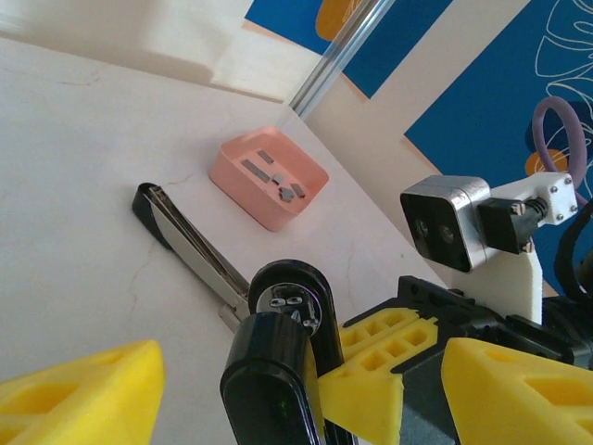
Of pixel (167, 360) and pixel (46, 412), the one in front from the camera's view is pixel (46, 412).
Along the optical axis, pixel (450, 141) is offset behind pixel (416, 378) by 56 centimeters.
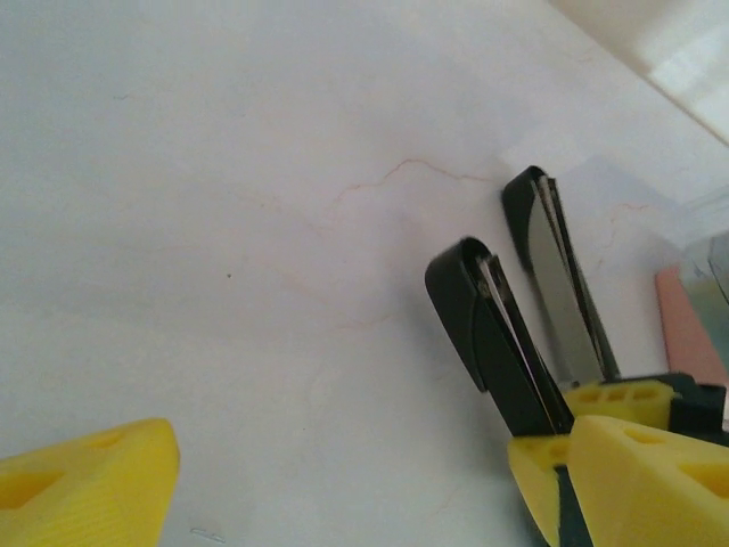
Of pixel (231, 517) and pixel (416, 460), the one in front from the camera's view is pixel (231, 517).
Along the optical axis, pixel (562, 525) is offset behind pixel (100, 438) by 8 centimeters.
